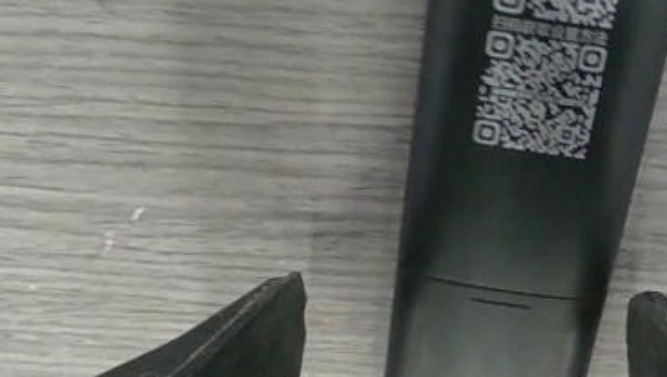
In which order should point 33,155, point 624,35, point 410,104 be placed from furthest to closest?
point 33,155 → point 410,104 → point 624,35

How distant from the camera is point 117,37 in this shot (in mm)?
151

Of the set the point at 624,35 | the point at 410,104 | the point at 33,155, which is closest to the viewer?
the point at 624,35

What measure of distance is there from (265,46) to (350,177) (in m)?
0.028

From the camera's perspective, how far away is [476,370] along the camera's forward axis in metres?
0.146

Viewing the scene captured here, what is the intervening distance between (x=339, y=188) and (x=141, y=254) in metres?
0.044

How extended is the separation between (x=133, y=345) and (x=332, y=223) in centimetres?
5.4

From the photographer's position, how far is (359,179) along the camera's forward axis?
15.2cm

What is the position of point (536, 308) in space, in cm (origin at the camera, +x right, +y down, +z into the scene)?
(3.7, 2.2, 13.8)

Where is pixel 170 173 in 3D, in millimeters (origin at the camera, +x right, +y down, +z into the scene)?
(-30, -3, 159)

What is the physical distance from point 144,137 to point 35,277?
42mm

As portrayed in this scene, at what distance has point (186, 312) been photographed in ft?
0.562

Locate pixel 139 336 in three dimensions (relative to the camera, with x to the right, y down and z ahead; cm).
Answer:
(-4.0, 3.2, 17.6)

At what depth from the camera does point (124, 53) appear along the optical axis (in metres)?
0.152

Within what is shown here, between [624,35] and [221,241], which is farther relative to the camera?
[221,241]

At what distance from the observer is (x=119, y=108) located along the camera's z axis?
0.512 ft

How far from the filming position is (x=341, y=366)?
0.555ft

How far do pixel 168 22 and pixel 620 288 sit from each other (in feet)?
0.321

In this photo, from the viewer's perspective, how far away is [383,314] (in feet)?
0.532

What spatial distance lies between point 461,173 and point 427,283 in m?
0.023

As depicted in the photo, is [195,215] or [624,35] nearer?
[624,35]

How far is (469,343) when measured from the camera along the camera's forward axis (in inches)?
5.67

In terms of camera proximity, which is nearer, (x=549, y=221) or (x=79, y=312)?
(x=549, y=221)
